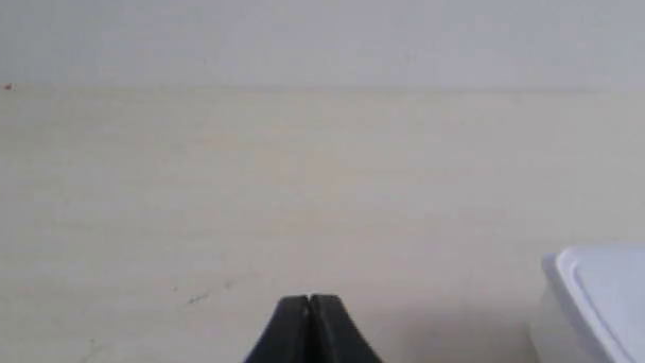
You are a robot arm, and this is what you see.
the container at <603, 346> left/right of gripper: Right
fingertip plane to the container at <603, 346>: 13 cm
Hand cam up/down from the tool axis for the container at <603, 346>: Down
